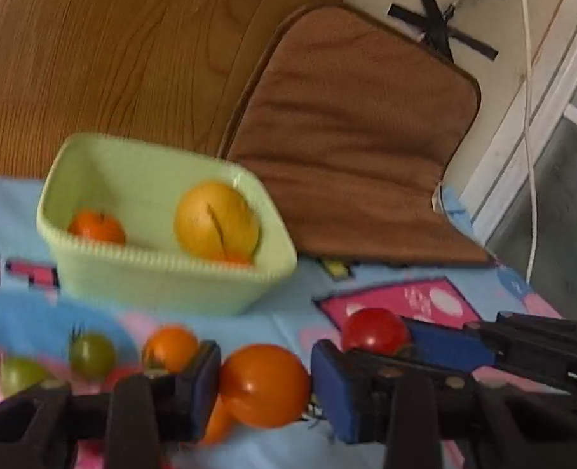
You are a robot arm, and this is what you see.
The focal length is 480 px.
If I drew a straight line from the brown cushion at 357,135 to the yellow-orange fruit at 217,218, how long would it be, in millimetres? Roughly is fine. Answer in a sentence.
My estimate is 301 mm.
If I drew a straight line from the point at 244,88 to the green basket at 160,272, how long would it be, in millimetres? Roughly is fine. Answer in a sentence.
My estimate is 274 mm.
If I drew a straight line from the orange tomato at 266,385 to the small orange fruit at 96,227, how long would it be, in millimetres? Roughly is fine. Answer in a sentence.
My estimate is 202 mm.
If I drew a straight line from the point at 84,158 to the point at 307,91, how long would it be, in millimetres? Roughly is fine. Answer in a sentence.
My estimate is 251 mm.
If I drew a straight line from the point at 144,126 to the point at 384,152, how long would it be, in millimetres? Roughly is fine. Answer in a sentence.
My estimate is 316 mm.
